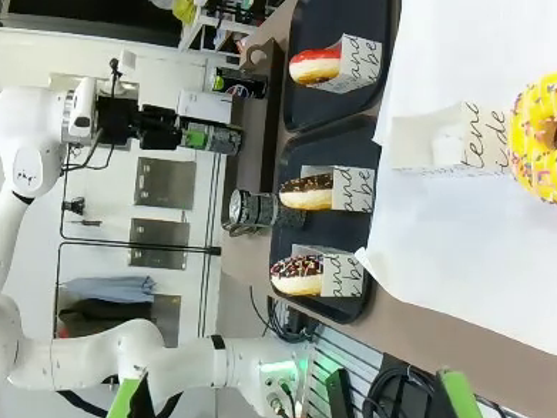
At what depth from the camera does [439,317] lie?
0.471 m

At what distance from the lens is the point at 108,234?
14.412ft

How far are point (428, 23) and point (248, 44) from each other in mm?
801

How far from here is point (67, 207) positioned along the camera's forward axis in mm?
4260

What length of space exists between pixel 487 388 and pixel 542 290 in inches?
4.58

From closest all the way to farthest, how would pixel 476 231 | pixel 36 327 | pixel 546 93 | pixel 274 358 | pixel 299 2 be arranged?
pixel 546 93, pixel 476 231, pixel 299 2, pixel 274 358, pixel 36 327

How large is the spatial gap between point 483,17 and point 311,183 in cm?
30.9

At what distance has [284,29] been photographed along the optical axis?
0.989 metres

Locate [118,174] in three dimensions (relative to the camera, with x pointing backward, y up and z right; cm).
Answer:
(-443.0, 31.2, -141.5)

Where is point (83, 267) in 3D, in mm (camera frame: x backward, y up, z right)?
(-4312, -503, -1723)

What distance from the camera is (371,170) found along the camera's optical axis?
2.021 feet

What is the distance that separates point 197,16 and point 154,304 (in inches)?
98.88

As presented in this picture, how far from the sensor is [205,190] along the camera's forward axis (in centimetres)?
467.9

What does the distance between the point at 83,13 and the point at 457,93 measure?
4583mm

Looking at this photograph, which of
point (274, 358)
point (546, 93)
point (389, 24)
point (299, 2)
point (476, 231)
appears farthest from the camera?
point (274, 358)

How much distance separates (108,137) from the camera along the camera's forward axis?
775 millimetres

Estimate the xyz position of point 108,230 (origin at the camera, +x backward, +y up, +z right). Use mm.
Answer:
(-4394, -180, -1499)

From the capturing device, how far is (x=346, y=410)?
88.5 cm

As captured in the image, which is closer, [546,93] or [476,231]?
[546,93]

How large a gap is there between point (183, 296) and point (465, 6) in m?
4.405

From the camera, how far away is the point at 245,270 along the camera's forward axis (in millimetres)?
1071

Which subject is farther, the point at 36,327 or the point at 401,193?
the point at 36,327

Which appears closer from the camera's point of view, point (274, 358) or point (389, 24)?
point (389, 24)
